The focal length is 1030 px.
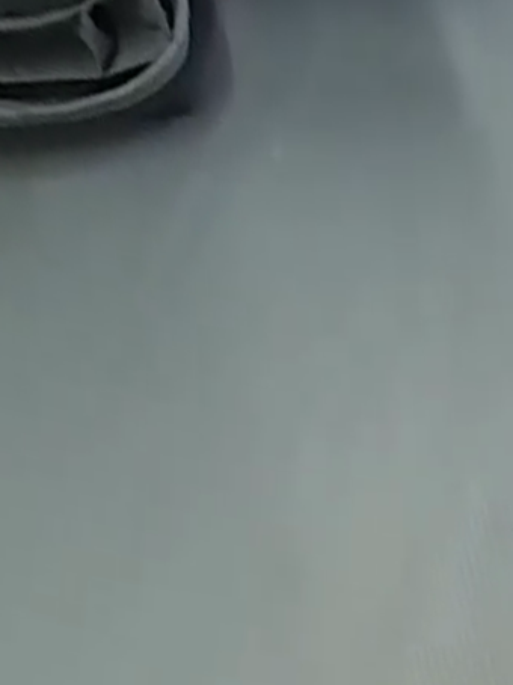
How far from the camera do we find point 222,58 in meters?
0.582

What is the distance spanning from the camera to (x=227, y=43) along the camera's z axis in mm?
586

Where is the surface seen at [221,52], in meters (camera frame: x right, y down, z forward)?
(-0.018, -0.150, 0.583)

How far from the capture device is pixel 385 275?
1.754 ft

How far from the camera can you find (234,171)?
551mm

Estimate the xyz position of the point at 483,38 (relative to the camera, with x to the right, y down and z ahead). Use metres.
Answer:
(0.127, -0.165, 0.603)

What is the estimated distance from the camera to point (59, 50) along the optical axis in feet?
1.777

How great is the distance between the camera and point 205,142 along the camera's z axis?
556 millimetres

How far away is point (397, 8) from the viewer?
604 millimetres

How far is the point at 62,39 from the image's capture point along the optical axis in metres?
0.539

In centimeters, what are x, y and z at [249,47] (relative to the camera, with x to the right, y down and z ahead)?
(-0.2, -15.3, 58.4)

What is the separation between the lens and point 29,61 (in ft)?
1.787
